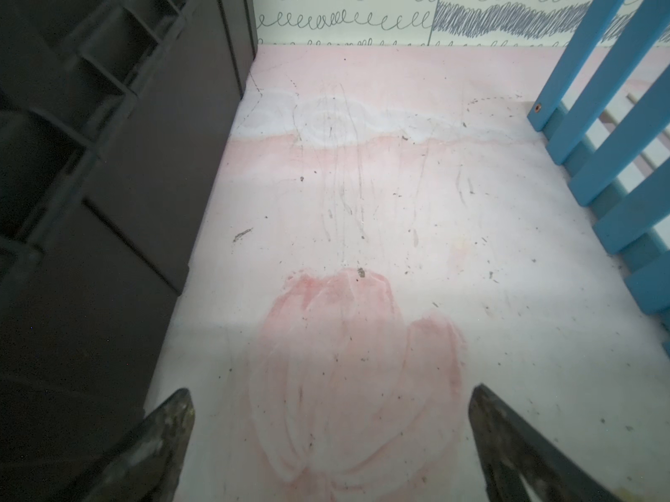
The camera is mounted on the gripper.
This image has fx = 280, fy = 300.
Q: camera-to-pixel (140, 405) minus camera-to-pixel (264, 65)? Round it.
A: -17cm
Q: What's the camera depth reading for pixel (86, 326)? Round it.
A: 9cm
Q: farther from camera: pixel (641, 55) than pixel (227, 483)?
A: yes
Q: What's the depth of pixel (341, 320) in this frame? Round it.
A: 16cm
